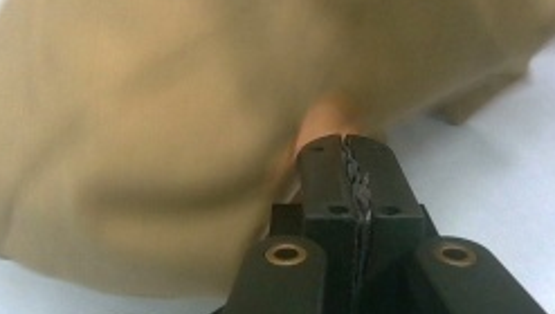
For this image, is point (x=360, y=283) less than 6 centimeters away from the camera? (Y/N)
N
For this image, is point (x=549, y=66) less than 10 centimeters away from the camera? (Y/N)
N
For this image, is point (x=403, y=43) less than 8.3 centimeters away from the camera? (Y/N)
N
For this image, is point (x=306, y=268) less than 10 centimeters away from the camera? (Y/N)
Y
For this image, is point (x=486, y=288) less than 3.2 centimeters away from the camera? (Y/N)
N
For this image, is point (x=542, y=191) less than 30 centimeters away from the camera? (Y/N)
Y
